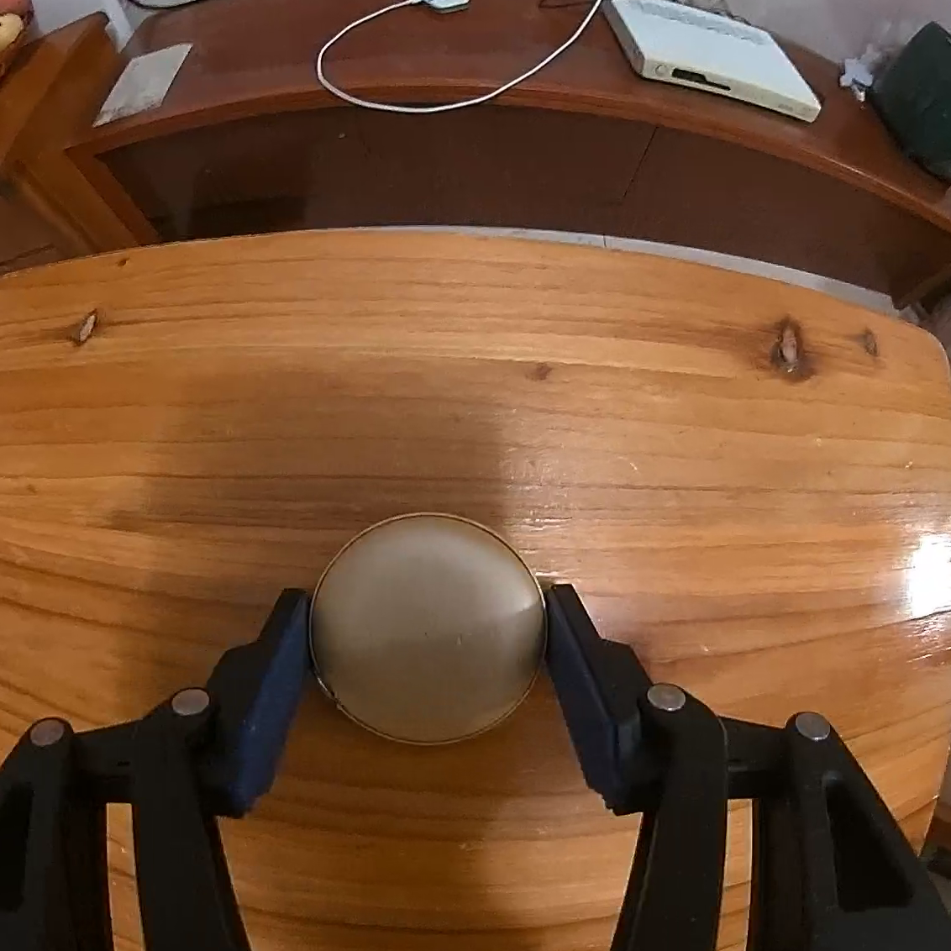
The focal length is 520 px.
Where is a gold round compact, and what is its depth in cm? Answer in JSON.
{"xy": [423, 612], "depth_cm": 10.4}
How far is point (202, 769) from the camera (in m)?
0.065
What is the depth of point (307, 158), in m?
0.640
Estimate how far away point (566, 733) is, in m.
0.113
